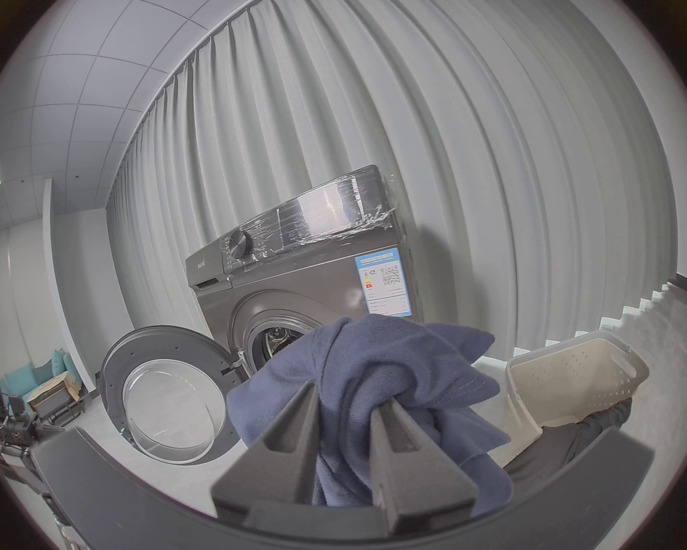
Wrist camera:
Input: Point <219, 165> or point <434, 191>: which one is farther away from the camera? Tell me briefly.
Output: Farther: point <219, 165>
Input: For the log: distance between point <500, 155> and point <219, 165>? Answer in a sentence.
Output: I'd say 149.4cm.
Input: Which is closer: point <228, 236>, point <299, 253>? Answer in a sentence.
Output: The nearer one is point <299, 253>.
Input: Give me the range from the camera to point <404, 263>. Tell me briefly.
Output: 28.7cm.
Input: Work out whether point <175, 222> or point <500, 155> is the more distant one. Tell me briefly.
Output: Point <175, 222>, by depth.
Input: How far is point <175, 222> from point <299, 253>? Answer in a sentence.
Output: I'd say 158.8cm.
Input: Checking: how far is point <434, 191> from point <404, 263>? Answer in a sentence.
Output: It comes to 57.5cm.
